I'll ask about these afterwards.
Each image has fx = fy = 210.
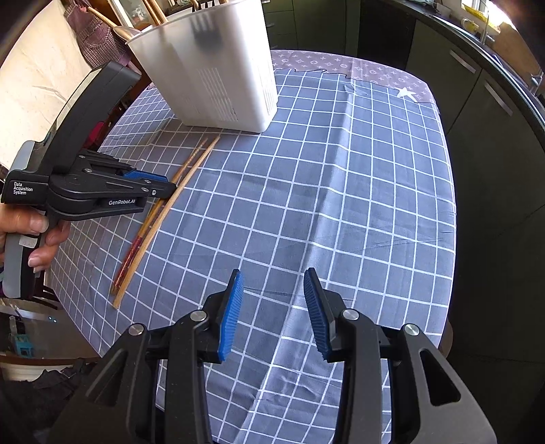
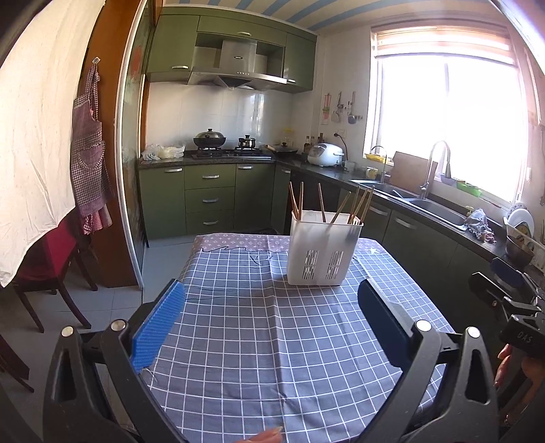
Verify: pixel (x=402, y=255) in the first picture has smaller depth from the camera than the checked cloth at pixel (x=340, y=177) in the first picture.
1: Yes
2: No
1
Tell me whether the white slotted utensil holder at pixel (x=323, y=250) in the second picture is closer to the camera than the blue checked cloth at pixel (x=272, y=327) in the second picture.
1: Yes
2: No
2
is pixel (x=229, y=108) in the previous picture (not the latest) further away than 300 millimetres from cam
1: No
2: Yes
1
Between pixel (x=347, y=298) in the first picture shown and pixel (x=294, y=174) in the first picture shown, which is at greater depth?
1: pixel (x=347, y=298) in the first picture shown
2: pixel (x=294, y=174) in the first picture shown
2
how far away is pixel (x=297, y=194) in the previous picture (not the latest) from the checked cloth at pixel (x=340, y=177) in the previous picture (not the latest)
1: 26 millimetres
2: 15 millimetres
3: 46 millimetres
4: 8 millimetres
3
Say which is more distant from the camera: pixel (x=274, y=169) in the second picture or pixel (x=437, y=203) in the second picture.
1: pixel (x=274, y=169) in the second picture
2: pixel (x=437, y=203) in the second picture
1
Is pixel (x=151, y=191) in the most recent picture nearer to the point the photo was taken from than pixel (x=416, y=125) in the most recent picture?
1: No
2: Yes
1
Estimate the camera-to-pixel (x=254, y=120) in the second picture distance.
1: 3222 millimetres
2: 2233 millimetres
2
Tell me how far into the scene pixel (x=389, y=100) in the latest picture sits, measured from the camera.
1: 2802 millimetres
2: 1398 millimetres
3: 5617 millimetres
2
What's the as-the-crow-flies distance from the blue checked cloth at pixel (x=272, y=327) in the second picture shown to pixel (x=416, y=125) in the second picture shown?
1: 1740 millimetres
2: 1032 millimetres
1
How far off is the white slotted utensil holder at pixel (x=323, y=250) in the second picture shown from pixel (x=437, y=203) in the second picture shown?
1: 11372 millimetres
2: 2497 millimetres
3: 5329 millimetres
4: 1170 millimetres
4
